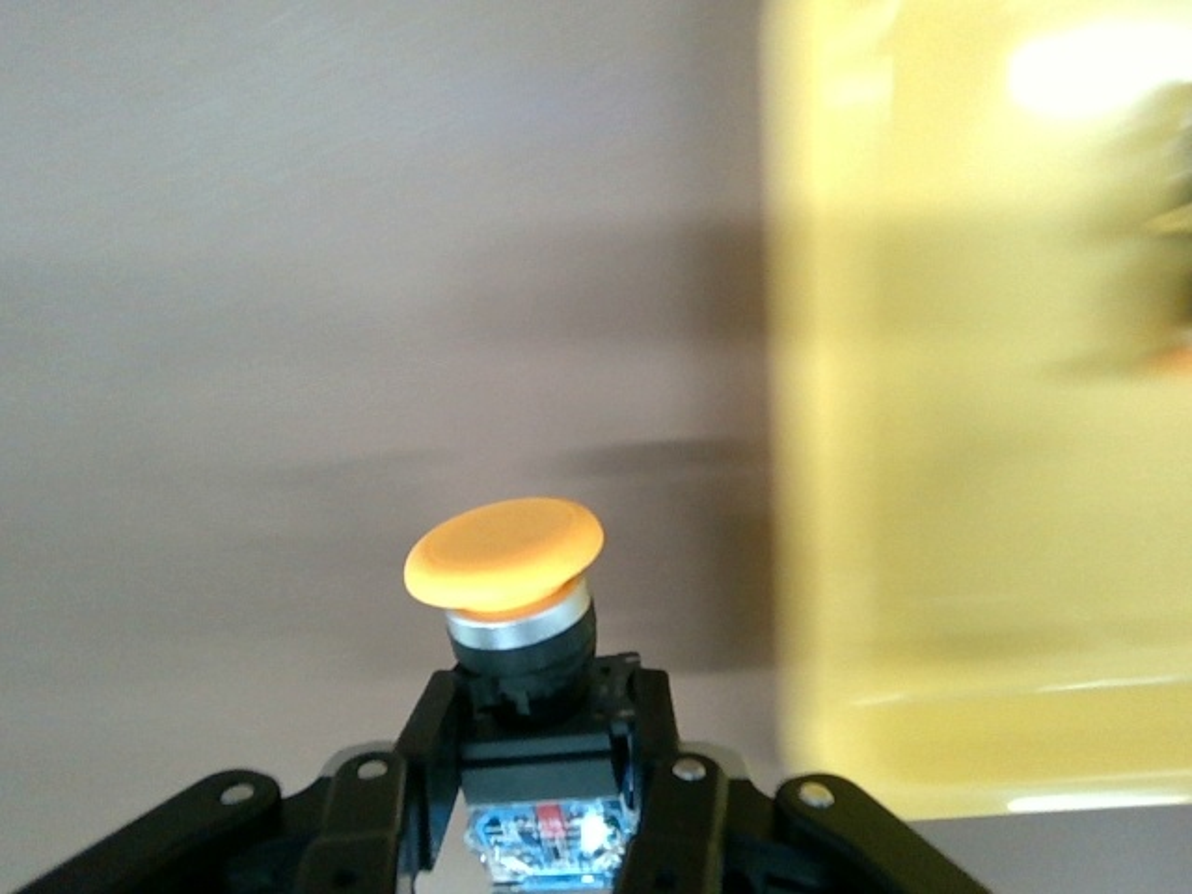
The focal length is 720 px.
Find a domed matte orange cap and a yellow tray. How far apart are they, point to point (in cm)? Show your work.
Domed matte orange cap: at (503, 557), depth ≈ 12.9 cm
Yellow tray: at (978, 166), depth ≈ 18.6 cm
Difference across the image ≈ 14.8 cm
Depth difference = 18.6 - 12.9 = 5.7 cm
Straight-line distance = sqrt(difference across the image^2 + depth difference^2) = sqrt(14.8^2 + 5.7^2) = 15.9 cm
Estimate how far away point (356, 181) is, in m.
0.192
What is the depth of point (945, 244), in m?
0.192
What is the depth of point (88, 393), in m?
0.212
